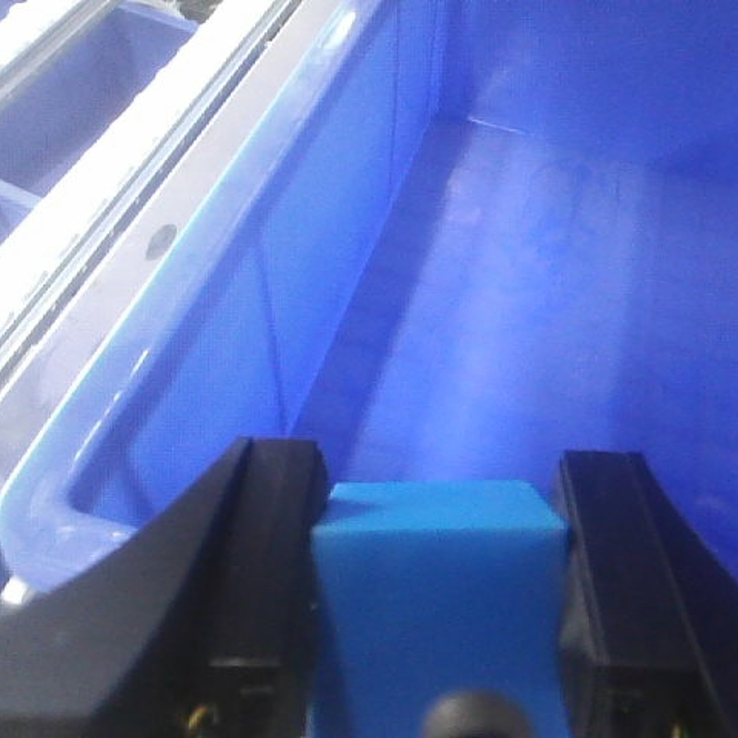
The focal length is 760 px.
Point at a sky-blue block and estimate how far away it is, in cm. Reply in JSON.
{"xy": [443, 572], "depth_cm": 9.7}
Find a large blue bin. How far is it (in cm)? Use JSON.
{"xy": [549, 226], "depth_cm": 53.6}
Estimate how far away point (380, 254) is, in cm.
50.0
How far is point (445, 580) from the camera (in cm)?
9.7
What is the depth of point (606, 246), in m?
0.53
